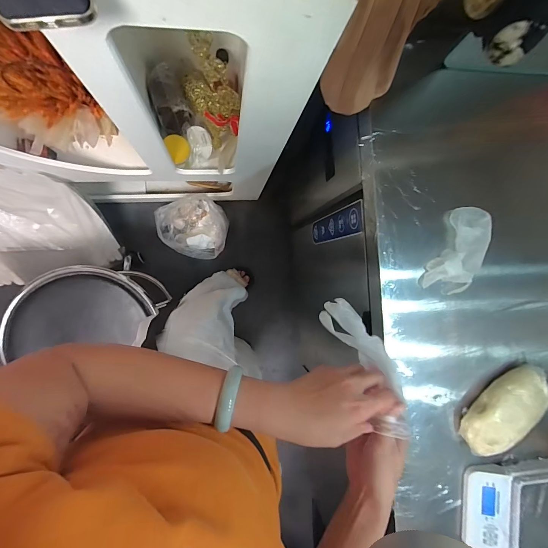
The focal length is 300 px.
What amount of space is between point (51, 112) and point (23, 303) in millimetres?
458

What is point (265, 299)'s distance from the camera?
1400 mm

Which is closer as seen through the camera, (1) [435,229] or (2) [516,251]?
(1) [435,229]

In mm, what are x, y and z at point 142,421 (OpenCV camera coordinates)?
(-121, 135, 278)

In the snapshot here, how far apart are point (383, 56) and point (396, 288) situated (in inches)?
15.36

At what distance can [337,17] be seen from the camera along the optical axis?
0.343 meters

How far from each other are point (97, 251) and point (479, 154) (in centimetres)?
151.2

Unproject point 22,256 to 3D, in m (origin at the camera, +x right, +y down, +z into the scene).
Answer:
(-0.841, -0.059, 1.015)

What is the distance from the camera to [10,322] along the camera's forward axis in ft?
2.477

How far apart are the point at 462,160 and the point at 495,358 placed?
3.340 feet

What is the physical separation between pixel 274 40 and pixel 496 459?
0.805m

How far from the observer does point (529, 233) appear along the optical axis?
1.221 metres

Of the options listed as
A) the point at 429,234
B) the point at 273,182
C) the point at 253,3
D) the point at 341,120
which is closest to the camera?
the point at 253,3

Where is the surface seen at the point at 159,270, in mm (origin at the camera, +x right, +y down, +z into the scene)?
(-548, -19, 1456)

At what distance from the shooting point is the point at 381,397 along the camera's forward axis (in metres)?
0.304

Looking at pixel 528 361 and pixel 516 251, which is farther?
pixel 516 251

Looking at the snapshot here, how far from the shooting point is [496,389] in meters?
0.605

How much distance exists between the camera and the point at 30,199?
0.855 m

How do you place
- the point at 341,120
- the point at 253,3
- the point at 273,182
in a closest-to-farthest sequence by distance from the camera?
the point at 253,3 < the point at 341,120 < the point at 273,182

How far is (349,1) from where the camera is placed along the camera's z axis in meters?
0.323

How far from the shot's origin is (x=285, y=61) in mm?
419

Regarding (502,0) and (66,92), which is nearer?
(502,0)

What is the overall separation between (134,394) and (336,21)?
1.484ft
